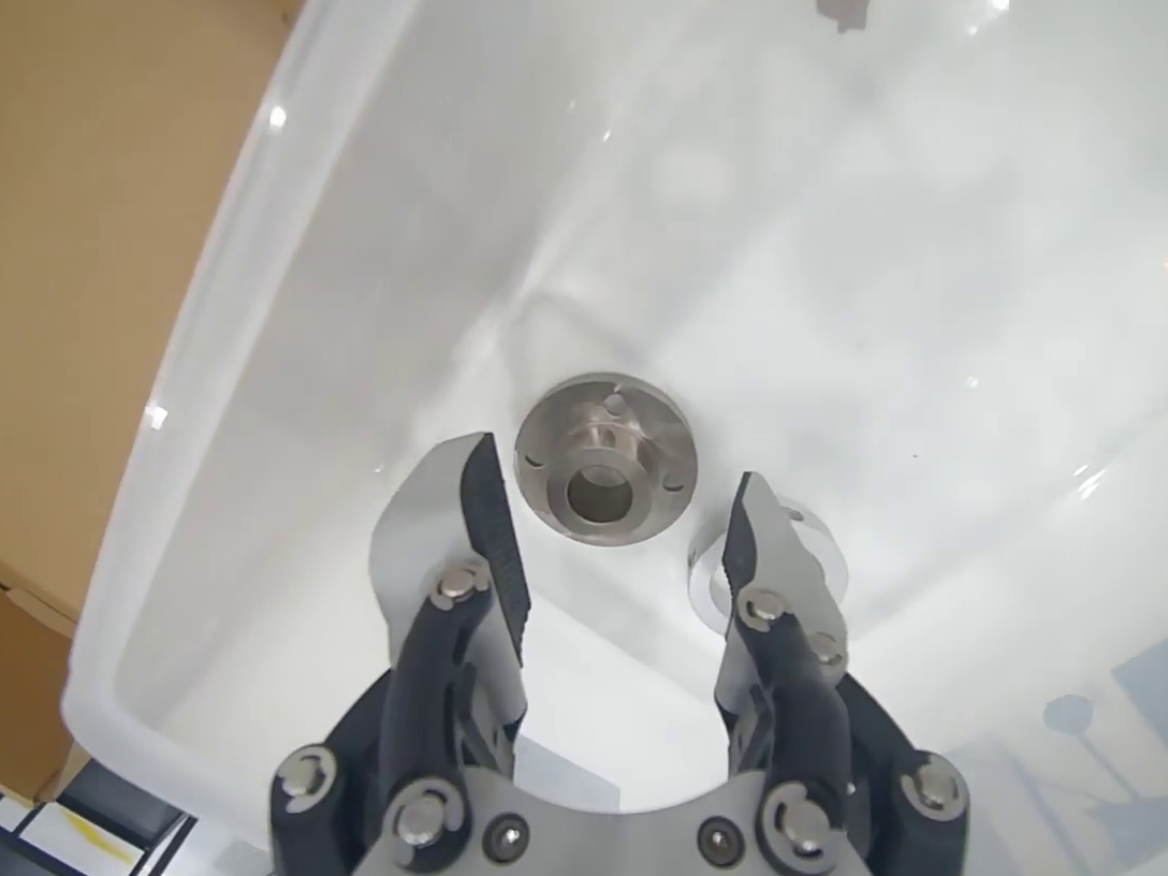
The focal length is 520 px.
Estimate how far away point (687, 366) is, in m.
0.14
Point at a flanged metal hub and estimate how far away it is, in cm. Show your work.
Pixel: (603, 465)
Opposite edges: (514, 460), (697, 460)
Span in pixels = 697 - 514 = 183 px
Actual span: about 5.5 cm
Distance from the camera = focal length * actual span / span in pixels = 520 * 5.5 / 183 = 15.6 cm
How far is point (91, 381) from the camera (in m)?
0.17
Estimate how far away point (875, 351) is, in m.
0.14
